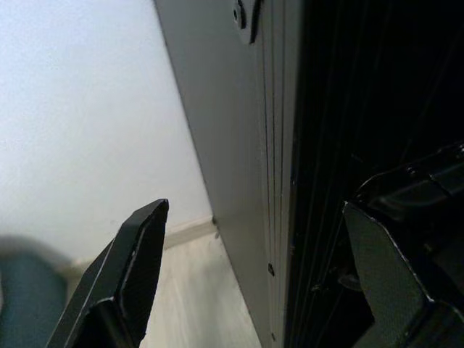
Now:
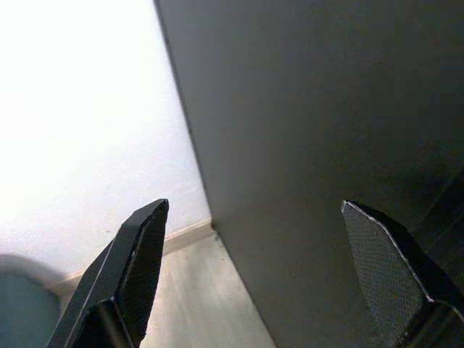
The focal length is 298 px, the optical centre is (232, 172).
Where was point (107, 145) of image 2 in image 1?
[110, 136]
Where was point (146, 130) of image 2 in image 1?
[147, 124]
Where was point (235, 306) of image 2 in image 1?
[228, 302]
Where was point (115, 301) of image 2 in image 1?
on the gripper
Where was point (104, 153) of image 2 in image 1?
[107, 144]
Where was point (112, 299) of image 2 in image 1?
on the gripper
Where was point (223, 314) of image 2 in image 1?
[216, 309]
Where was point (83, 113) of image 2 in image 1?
[88, 105]
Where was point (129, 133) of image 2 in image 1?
[131, 126]
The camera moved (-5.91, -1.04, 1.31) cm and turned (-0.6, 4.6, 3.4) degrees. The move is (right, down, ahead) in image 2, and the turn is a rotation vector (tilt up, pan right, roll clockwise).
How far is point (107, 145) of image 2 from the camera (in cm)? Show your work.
Same point in image 1: (110, 136)
Lens distortion: small
With the camera's turn undone = (110, 136) rotated by (0.6, -4.6, -3.4) degrees = (79, 140)
Disparity in x = 79 - 107 = -28 px
Pixels from centre = 79 - 232 = -153 px
Depth = (focal length * move right - pixels from centre * move ahead) / disparity = (298 * (-5.91) - (-153) * 1.31) / (-28) = (-1761.18 - (-200.43)) / (-28) = -1560.75 / (-28) = 55.7 cm
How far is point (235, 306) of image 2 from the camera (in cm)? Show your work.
Same point in image 1: (228, 302)
Lens distortion: small
With the camera's turn undone = (228, 302) rotated by (0.6, -4.6, -3.4) degrees = (212, 299)
Disparity in x = 212 - 235 = -23 px
Pixels from centre = 212 - 232 = -20 px
Depth = (focal length * move right - pixels from centre * move ahead) / disparity = (298 * (-5.91) - (-20) * 1.31) / (-23) = (-1761.18 - (-26.2)) / (-23) = -1734.98 / (-23) = 75.4 cm
